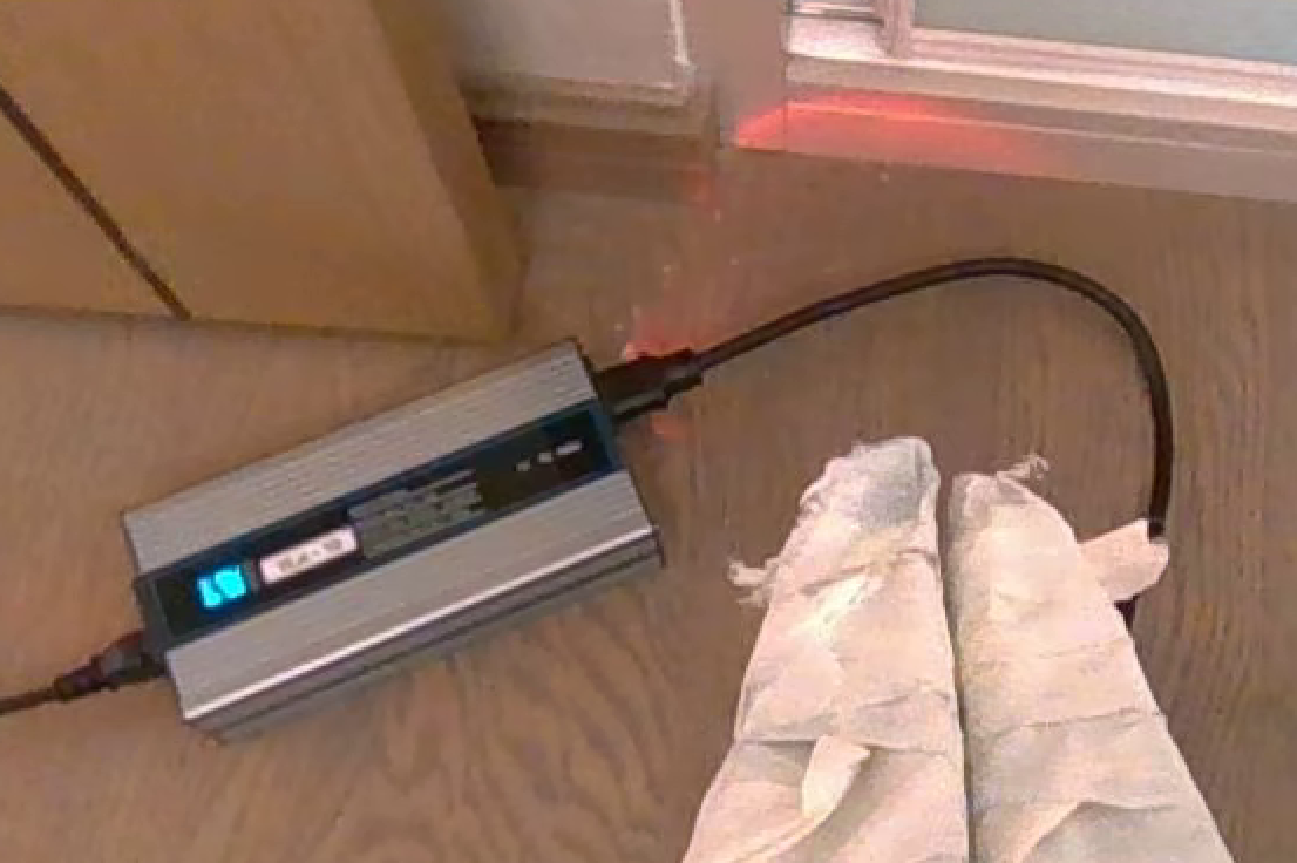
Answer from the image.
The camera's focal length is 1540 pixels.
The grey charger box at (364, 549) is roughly 4 inches across.
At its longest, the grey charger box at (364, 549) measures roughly 9 inches.
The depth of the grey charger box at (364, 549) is 28 inches.
